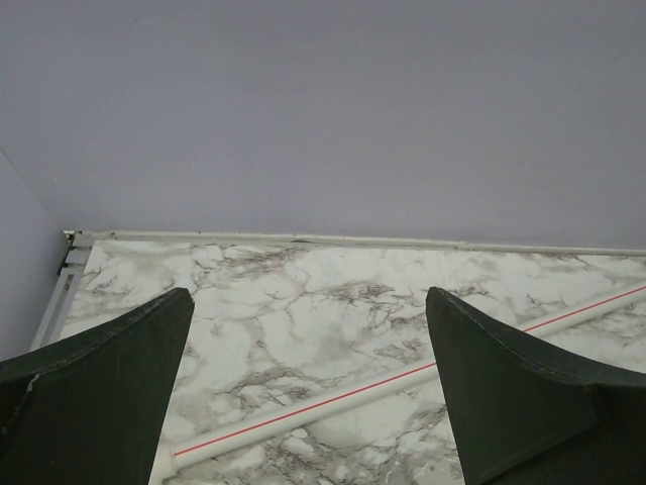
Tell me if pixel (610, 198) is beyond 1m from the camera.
no
